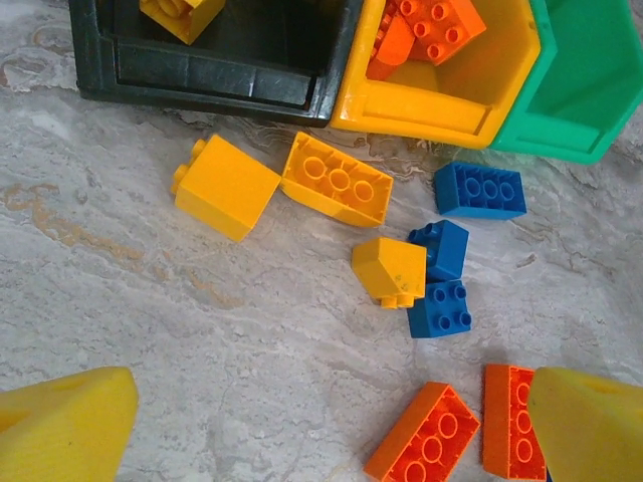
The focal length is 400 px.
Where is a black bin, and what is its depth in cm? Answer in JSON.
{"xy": [244, 75], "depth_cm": 19.1}
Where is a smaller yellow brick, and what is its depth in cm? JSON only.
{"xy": [389, 266], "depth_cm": 21.1}
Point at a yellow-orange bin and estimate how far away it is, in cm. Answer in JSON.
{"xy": [456, 102], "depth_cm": 24.2}
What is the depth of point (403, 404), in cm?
23.1
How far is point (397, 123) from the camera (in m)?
0.233
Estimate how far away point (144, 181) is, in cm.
19.9
